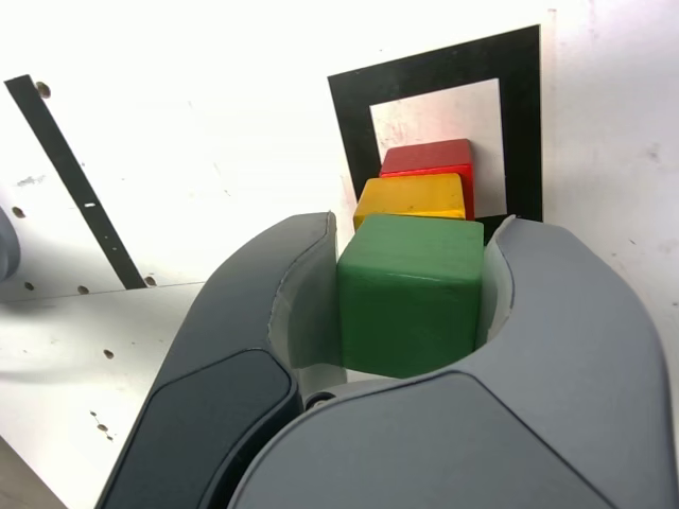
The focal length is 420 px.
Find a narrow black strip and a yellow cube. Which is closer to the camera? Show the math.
Narrow black strip: pixel (27, 98), depth ~ 24.4 cm
Yellow cube: pixel (422, 195), depth ~ 16.4 cm
Compare the depths: 16.4 < 24.4
Answer: yellow cube
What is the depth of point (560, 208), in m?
0.216
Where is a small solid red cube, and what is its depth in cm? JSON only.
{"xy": [449, 156], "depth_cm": 18.9}
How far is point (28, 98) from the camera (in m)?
0.244
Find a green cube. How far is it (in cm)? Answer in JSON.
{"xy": [408, 270], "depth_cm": 11.2}
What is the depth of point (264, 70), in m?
0.210
